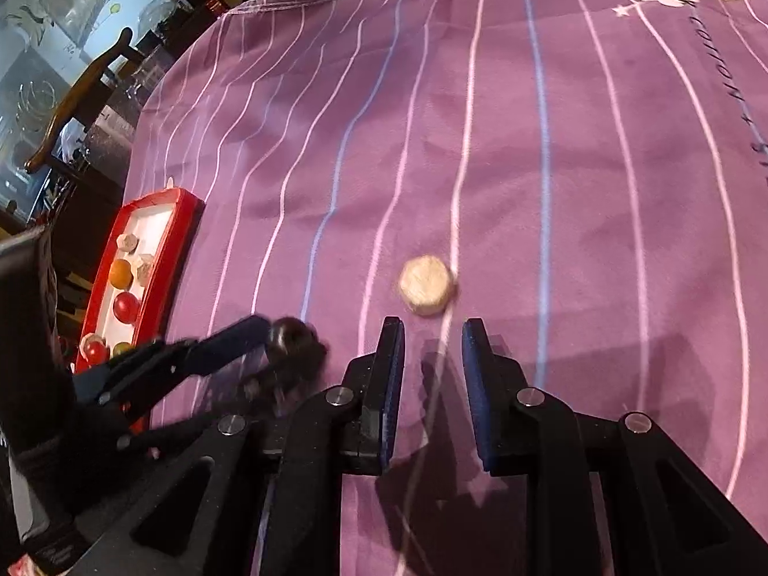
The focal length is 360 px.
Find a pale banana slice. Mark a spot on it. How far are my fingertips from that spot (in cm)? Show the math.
Where the fingertips would meet: at (432, 333), depth ≈ 12.9 cm
Pale banana slice: at (426, 284), depth ≈ 15.4 cm
Forward = object depth - fingertip depth = 15.4 - 12.9 = 2.5 cm
Right of the fingertips ≈ -0.2 cm
Down from the fingertips ≈ -1.5 cm
Total distance = √(forward² + right² + down²) = √(2.5² + (-0.2)² + (-1.5)²) = 2.9 cm
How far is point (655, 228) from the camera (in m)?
0.133
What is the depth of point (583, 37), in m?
0.202
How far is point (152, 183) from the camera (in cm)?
36.1
